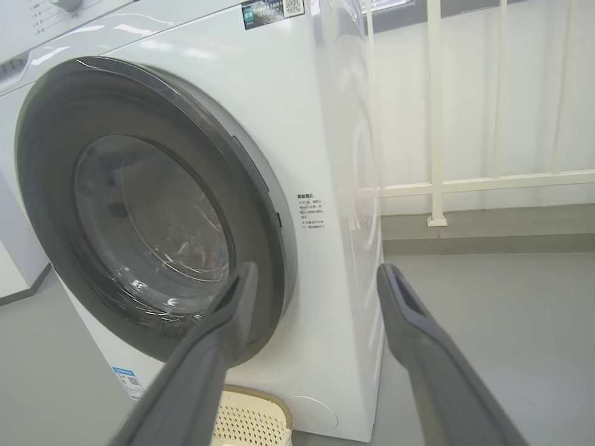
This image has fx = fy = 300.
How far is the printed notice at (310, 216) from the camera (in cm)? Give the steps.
Actual size ≈ 4.4 cm
Opposite edges: (309, 193), (312, 229)
Size in the image = √((312 - 309)² + (229 - 193)²) = 36 px
Distance = focal length · actual size / size in the image = 300 · 4.4 / 36 = 36.7 cm
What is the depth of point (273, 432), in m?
0.53
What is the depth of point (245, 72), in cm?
32.6
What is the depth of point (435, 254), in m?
1.06
